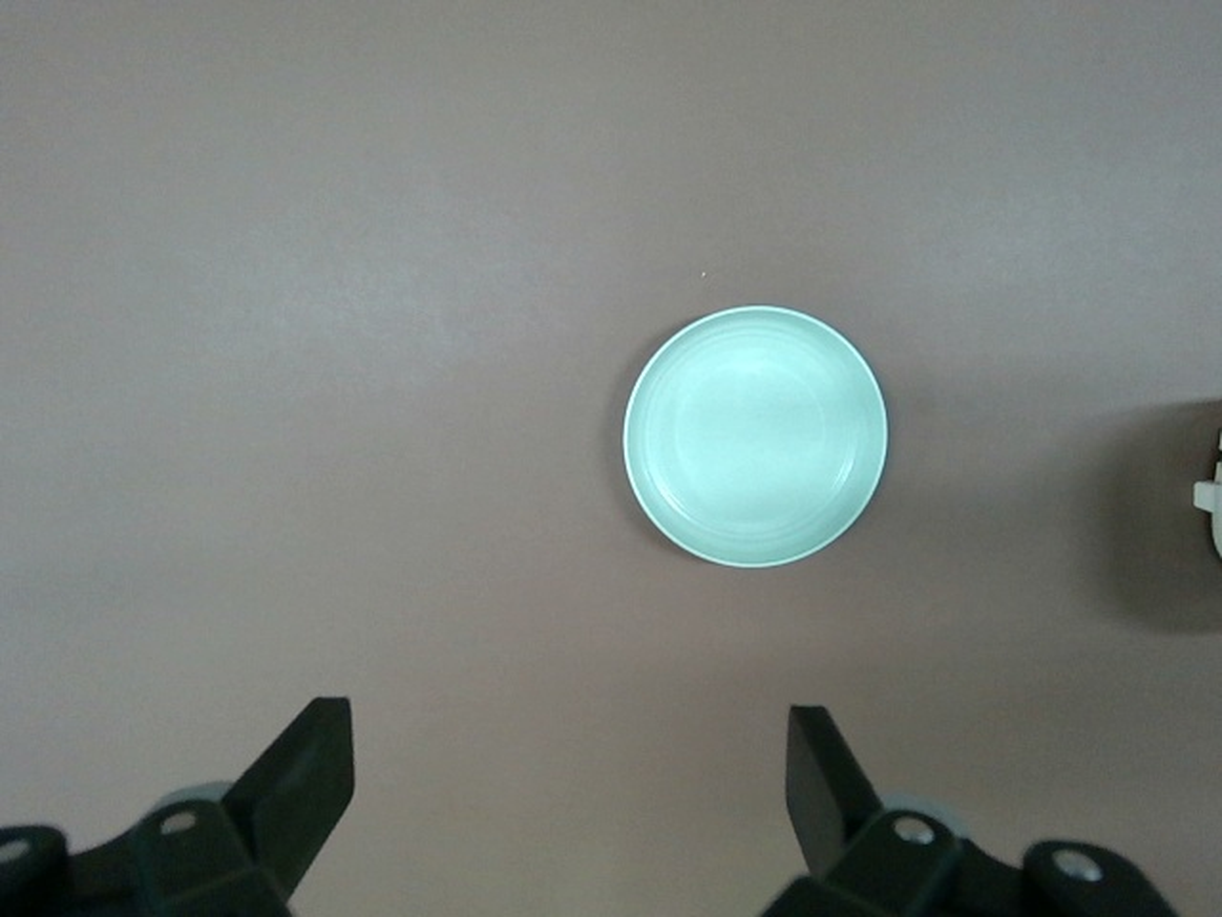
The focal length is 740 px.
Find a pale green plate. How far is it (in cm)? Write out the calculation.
Location: (757, 415)
Edge pixels: (625, 436), (886, 436)
Apparent span = 886 − 625 = 261 px
Actual span ≈ 18.4 cm
Depth = focal length × actual span / apparent span = 740 × 18.4 / 261 = 52.2 cm
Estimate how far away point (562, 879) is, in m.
0.59
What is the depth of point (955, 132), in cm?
50.5
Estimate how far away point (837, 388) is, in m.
0.53
